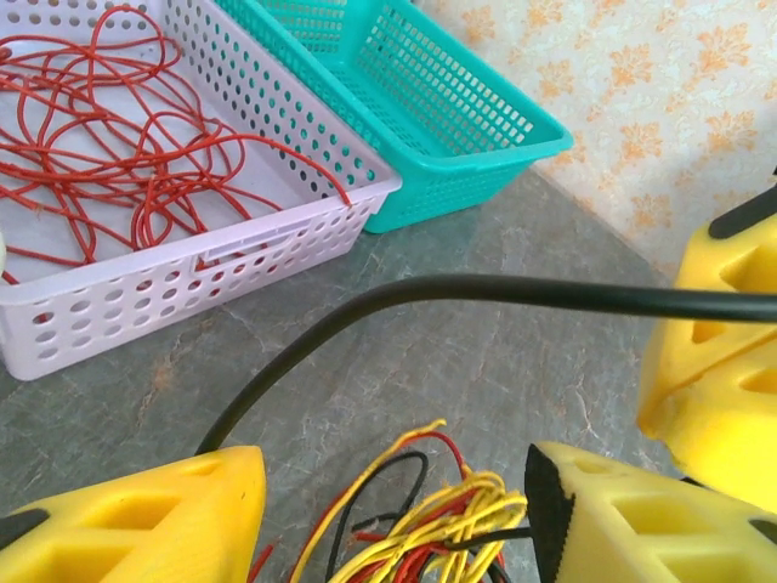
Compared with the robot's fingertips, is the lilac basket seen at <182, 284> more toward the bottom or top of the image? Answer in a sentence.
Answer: The lilac basket seen at <182, 284> is closer to the top edge than the robot's fingertips.
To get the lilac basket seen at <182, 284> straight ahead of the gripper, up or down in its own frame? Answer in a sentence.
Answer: For pointing at the lilac basket seen at <182, 284>, the required vertical shift in the gripper's own frame is down.
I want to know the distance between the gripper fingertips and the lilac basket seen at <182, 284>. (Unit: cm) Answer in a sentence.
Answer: Distance from the claw tips to the lilac basket seen at <182, 284> is estimated at 19.8cm.
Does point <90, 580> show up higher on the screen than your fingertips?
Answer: No.
